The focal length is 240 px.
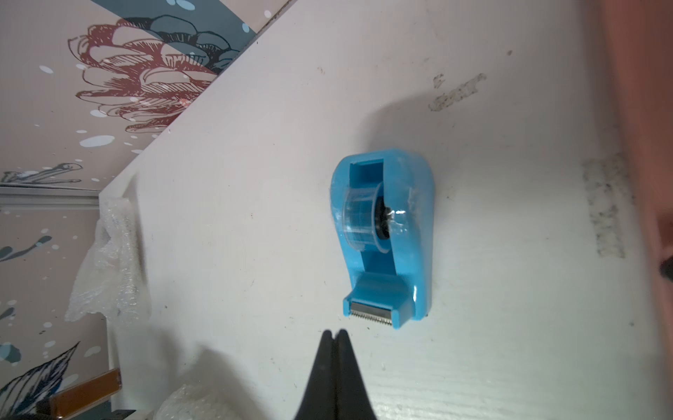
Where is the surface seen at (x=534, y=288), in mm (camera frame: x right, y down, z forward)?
(108, 40, 126)

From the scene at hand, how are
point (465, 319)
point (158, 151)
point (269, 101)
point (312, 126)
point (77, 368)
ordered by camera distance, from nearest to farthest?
point (465, 319)
point (312, 126)
point (269, 101)
point (158, 151)
point (77, 368)

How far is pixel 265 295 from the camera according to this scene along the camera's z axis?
0.795ft

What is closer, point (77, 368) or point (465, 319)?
point (465, 319)

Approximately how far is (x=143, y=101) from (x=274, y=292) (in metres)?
0.34

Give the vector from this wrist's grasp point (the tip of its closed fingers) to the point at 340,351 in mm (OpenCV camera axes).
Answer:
(2, -5, -16)

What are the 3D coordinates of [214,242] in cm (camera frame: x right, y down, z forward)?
(-14.9, 4.0, 29.4)

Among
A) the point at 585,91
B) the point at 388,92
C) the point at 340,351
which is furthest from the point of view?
the point at 388,92

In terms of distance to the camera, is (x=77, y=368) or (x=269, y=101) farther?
(x=77, y=368)

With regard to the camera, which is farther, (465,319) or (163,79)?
(163,79)

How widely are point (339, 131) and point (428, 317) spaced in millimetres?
145

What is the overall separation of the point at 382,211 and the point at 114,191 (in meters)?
0.64

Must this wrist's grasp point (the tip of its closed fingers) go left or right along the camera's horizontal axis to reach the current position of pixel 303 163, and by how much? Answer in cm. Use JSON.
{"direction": "left", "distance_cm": 2.9}

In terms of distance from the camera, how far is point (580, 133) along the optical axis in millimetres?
116

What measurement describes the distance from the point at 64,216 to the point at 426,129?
0.83 metres

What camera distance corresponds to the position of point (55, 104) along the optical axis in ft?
1.09

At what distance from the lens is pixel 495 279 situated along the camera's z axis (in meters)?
0.14

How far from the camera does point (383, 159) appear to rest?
13.1 cm

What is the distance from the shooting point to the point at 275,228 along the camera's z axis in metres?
0.23

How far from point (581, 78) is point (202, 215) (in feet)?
1.18

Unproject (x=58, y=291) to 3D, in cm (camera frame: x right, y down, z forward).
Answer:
(-62.8, 17.7, 53.7)

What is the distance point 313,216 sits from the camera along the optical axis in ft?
0.69

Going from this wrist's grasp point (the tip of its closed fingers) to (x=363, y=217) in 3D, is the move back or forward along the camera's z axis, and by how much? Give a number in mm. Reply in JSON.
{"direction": "forward", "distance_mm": 35}

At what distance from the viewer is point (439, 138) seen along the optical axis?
0.500ft

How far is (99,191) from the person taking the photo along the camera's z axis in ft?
1.98

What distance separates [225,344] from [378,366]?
0.20 m

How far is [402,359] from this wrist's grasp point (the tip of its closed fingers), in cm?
9.8
